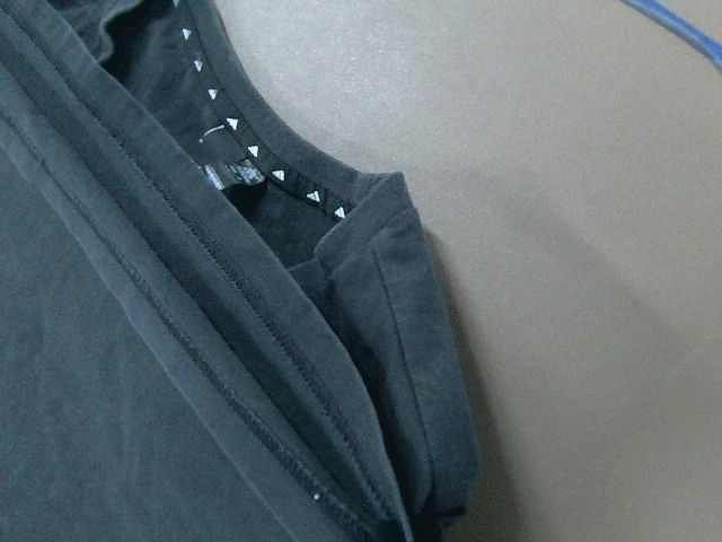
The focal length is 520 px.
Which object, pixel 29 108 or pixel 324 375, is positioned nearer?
pixel 324 375

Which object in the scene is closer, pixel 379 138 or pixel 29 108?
pixel 379 138

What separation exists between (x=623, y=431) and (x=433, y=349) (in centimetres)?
7.4

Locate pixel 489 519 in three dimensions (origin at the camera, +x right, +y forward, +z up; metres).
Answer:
(0.047, 0.195, -0.094)

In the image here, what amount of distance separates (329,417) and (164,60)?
0.651 ft

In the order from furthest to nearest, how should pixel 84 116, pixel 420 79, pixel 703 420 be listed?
pixel 84 116, pixel 420 79, pixel 703 420

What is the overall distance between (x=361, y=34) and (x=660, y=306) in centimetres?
17.2

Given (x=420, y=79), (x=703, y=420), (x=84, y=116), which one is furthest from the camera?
(x=84, y=116)

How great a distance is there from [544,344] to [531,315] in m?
0.012

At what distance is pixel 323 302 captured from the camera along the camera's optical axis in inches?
8.73

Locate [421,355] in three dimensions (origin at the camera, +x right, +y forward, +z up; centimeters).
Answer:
(2.1, 18.8, -3.1)

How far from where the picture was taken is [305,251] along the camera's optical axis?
0.759 feet

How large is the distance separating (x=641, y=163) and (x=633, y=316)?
0.059m

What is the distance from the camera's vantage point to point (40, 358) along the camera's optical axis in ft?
0.852

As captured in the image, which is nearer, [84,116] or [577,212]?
[577,212]

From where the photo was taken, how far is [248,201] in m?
0.240

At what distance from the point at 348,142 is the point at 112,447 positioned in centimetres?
17.7

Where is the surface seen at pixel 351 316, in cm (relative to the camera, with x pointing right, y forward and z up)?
(-0.4, 20.9, -1.9)

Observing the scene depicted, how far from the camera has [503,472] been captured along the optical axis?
0.644ft

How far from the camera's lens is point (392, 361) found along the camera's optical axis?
0.625 feet

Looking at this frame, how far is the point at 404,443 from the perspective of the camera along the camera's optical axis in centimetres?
18.3

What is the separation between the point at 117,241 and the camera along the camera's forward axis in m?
0.235

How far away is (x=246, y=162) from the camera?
24.2cm
